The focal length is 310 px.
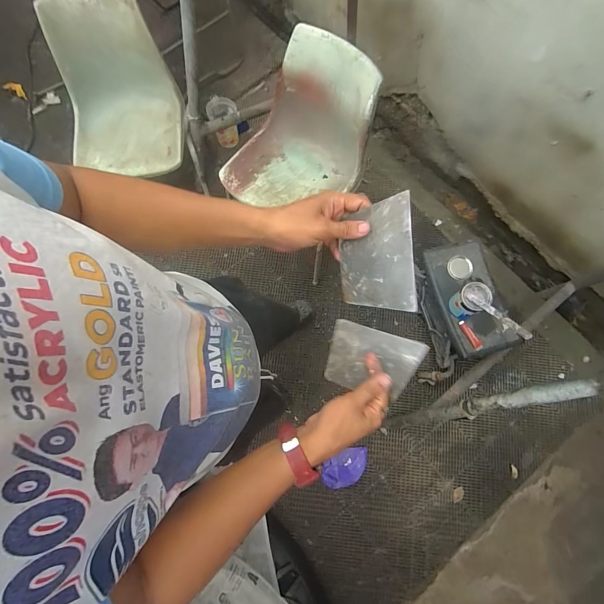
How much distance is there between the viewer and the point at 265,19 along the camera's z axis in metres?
2.20

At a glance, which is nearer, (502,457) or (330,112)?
(330,112)

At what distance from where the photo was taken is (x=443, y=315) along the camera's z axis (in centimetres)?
115.9

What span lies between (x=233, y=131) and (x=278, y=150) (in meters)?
0.54

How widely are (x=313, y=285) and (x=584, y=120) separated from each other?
1.18 m

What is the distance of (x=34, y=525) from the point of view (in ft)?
0.61

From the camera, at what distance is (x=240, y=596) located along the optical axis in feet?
2.28

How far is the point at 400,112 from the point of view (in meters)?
1.75

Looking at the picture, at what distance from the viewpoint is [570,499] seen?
4.046 feet

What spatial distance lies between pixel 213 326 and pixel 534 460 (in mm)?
1512

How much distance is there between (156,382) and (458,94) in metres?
1.68

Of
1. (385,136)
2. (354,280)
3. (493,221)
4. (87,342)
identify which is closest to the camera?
(87,342)

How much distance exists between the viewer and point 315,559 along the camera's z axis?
1.18 metres

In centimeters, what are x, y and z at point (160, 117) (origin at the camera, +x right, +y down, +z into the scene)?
(-63.0, -82.6, 148.4)

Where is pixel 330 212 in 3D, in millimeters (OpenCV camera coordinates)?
(39, -114, 402)

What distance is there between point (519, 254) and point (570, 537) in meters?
1.35

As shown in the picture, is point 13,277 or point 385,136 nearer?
point 13,277

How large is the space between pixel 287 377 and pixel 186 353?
3.690 ft

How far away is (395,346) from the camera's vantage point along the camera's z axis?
0.45m

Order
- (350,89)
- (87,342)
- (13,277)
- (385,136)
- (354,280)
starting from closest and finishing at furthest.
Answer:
1. (13,277)
2. (87,342)
3. (354,280)
4. (350,89)
5. (385,136)

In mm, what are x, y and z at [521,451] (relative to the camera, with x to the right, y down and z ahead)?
(945, 646, 1230)

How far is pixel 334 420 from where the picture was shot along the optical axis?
378 mm

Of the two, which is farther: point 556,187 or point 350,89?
point 556,187
